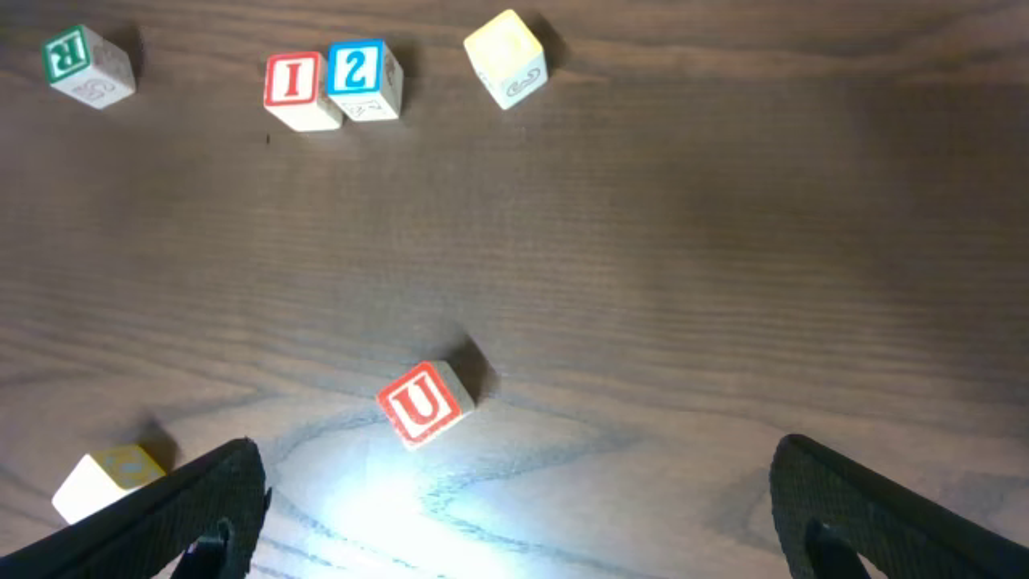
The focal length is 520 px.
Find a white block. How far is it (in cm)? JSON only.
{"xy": [298, 103], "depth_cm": 26.9}
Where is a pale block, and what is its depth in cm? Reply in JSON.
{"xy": [116, 472], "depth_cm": 26.5}
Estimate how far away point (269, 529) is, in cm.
27.3
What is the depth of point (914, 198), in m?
0.243
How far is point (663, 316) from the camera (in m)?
0.255
